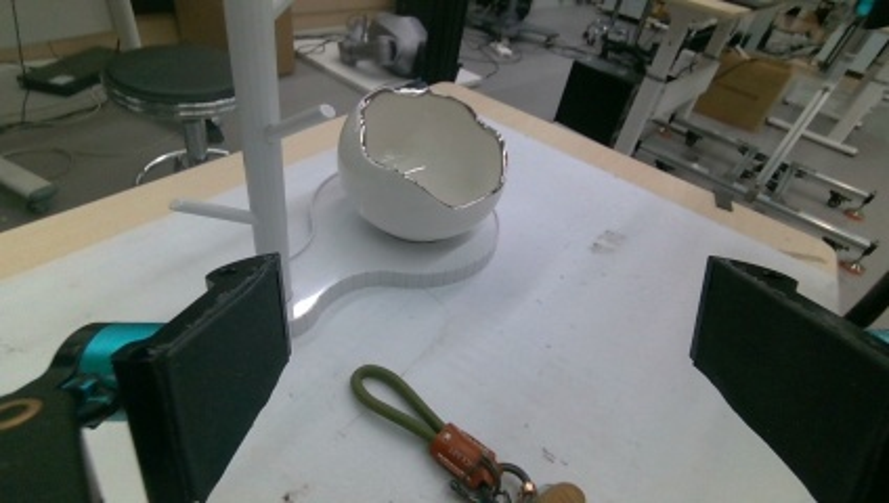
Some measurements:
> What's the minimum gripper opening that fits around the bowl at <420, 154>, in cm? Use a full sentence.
Side to side, the width of the bowl at <420, 154> is about 13.4 centimetres.
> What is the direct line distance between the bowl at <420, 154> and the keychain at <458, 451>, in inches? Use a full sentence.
The direct distance between the bowl at <420, 154> and the keychain at <458, 451> works out to 9.9 inches.
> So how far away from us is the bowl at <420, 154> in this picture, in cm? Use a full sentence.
Looking through the camera, the bowl at <420, 154> is about 40.4 centimetres away.
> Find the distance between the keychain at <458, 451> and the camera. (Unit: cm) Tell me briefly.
The keychain at <458, 451> is at a depth of 24.7 centimetres.
